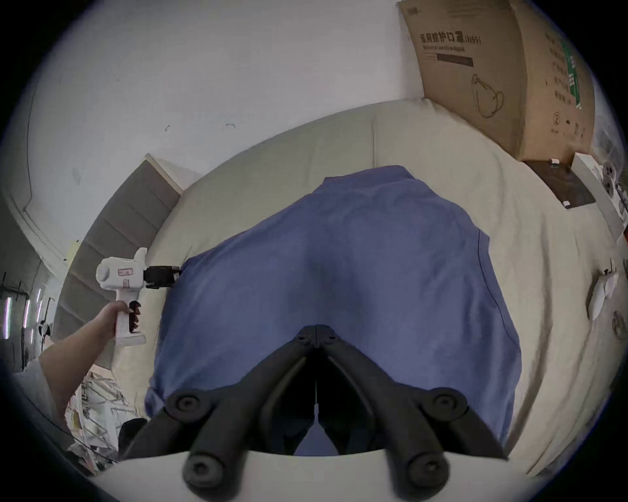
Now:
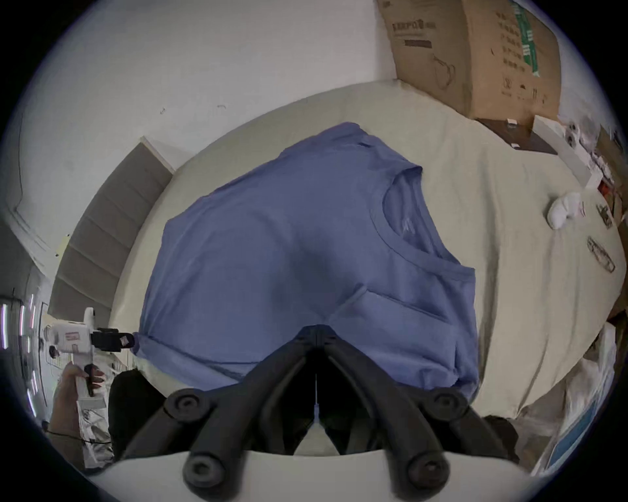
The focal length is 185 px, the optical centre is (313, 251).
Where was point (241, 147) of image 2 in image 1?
[251, 178]
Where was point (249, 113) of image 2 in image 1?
[261, 133]
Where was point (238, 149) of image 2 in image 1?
[248, 180]
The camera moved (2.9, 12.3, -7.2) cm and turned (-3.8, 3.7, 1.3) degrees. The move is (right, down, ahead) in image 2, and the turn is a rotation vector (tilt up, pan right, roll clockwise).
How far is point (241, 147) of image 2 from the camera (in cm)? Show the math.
In image 1: (251, 178)
Lens distortion: too large to triangulate
Estimated depth ~ 58.8 cm
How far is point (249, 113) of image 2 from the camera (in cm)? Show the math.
In image 1: (261, 133)
Lens distortion: too large to triangulate
Estimated depth ~ 79.0 cm
